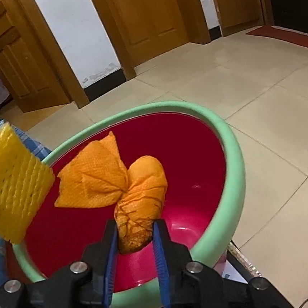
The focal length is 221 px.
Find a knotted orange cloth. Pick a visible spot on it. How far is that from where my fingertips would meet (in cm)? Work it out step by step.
Where the fingertips would meet: at (134, 231), depth ≈ 12.9 cm
Knotted orange cloth: at (132, 186), depth ≈ 12.0 cm
Forward = object depth - fingertip depth = 12.0 - 12.9 = -0.9 cm
Right of the fingertips ≈ -0.1 cm
Down from the fingertips ≈ -2.8 cm
Total distance = √(forward² + right² + down²) = √((-0.9)² + (-0.1)² + (-2.8)²) = 2.9 cm
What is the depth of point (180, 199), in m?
0.371
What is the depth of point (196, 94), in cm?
123.5
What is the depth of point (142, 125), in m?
0.289
